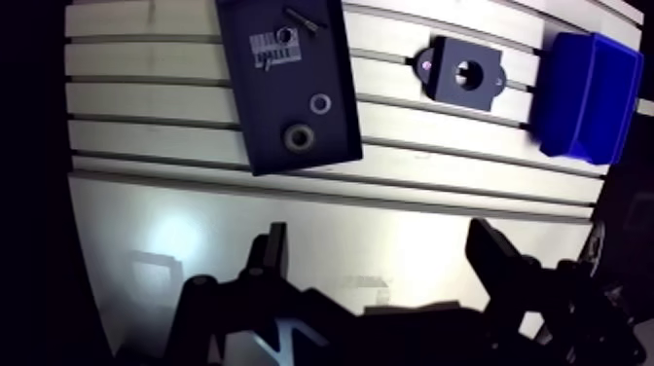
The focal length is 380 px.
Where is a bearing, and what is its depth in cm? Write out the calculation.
Pixel: (300, 137)
Opposite edges: (282, 138), (314, 138)
Size in the image = 314 - 282 = 32 px
Actual size: about 3.6 cm
Distance = focal length * actual size / size in the image = 380 * 3.6 / 32 = 42.8 cm
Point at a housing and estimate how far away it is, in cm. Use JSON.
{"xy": [464, 76], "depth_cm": 40.4}
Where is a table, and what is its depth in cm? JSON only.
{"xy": [146, 106], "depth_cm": 40.7}
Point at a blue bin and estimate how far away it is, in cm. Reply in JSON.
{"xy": [584, 96], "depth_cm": 33.7}
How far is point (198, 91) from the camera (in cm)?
40.4
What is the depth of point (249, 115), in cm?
40.7
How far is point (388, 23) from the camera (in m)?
0.38
